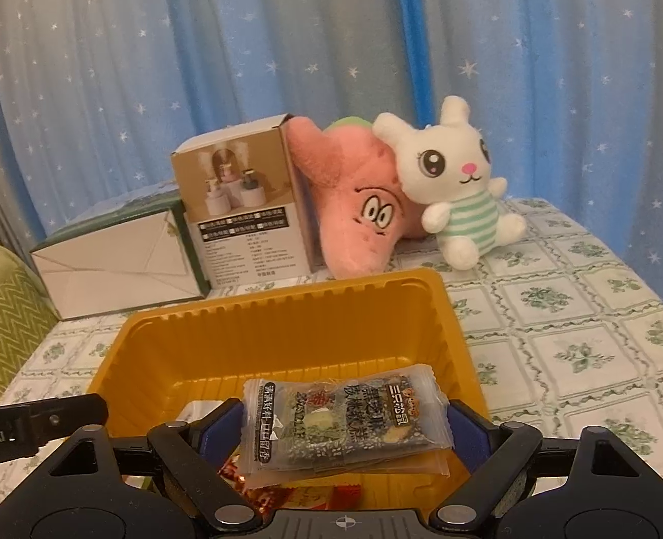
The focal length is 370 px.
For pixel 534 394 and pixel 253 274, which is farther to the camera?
pixel 253 274

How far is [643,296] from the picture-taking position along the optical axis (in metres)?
0.297

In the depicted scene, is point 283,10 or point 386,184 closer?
point 386,184

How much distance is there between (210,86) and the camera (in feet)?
2.306

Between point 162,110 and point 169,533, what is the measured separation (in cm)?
83.6

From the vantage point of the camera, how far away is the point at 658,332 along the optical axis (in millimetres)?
253

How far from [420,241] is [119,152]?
73.6cm

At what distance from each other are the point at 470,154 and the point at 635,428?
30.6 cm

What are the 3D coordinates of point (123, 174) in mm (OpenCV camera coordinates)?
(-510, -246, 818)

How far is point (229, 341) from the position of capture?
0.304m

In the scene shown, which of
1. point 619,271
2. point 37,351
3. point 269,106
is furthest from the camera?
point 269,106

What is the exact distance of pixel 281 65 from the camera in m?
0.623

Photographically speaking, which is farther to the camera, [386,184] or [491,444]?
[386,184]

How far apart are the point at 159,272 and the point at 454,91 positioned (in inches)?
19.41

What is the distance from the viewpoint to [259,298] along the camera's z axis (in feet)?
0.962

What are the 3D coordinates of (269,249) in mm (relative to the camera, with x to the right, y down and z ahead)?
(-74, -24, 449)

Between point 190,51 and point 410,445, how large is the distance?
831mm

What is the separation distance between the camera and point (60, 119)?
79.6 centimetres

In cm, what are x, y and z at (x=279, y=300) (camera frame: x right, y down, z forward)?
(-4.0, 2.4, 28.9)

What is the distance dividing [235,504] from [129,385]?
0.268 m

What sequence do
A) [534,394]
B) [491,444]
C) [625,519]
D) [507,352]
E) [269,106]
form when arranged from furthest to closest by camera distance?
[269,106] → [507,352] → [534,394] → [491,444] → [625,519]

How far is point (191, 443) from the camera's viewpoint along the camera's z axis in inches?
3.51

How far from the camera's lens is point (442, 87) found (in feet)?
1.702
